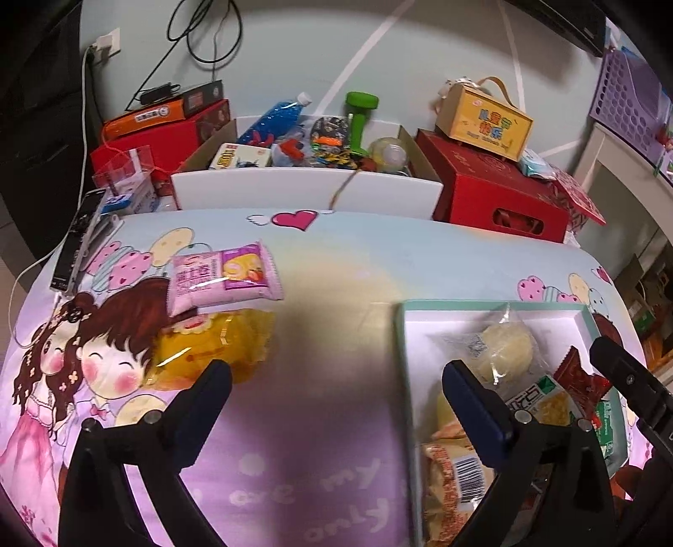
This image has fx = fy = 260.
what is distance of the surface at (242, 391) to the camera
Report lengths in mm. Approximately 181 millimetres.
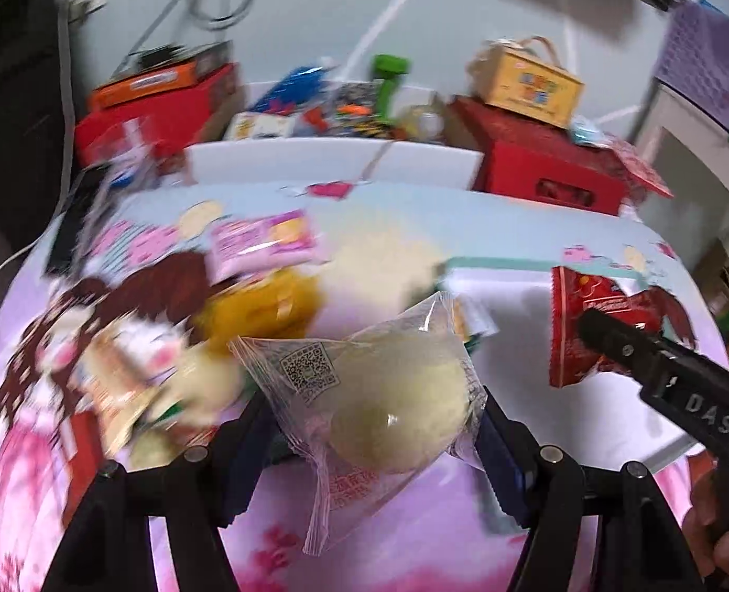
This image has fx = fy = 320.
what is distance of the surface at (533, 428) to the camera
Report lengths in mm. Approximately 214 millimetres.
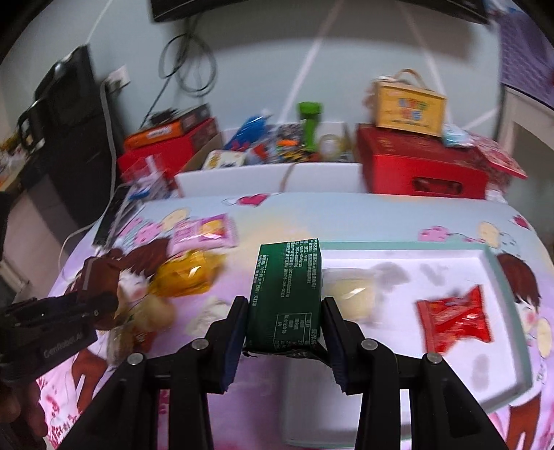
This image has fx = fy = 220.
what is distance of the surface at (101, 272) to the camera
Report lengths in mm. Approximately 155 millimetres.
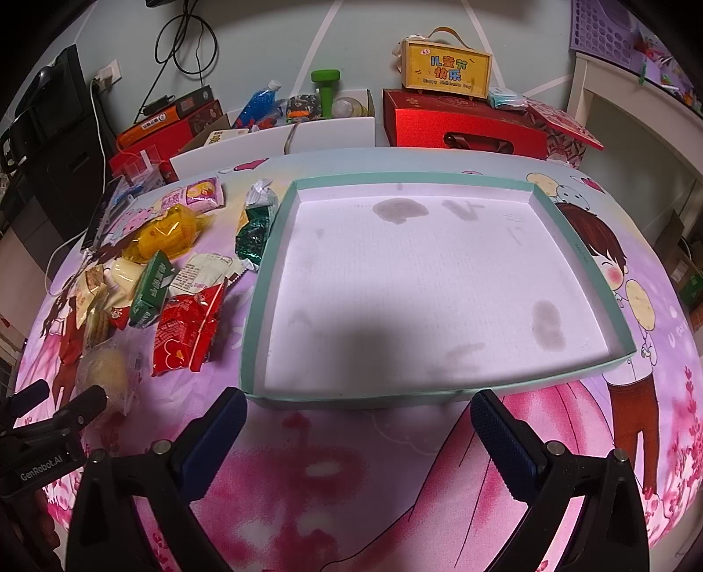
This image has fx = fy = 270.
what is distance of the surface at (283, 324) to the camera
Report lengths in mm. Approximately 199 millimetres.
